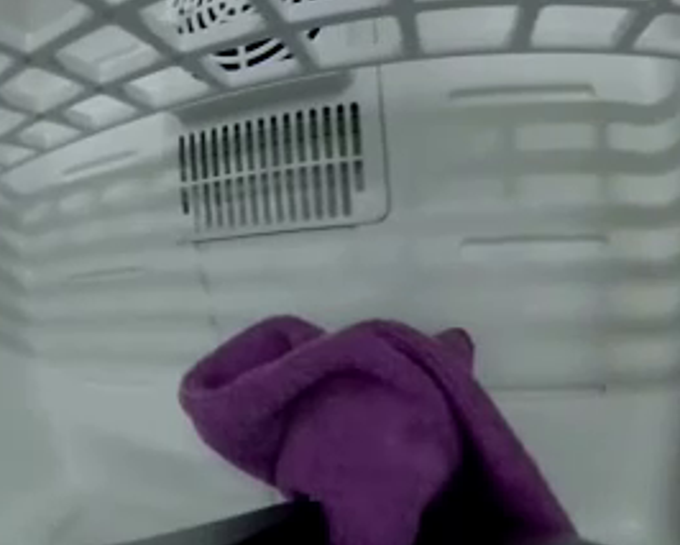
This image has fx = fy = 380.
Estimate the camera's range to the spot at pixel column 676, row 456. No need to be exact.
11 cm.
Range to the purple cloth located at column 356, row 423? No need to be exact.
9 cm.
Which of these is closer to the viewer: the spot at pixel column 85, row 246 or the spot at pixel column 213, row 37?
The spot at pixel column 213, row 37.
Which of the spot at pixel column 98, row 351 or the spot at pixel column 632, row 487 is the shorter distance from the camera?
The spot at pixel column 632, row 487.
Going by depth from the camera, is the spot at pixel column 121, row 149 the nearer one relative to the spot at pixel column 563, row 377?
No.
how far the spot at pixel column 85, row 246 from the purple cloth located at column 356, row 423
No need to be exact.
18 cm.
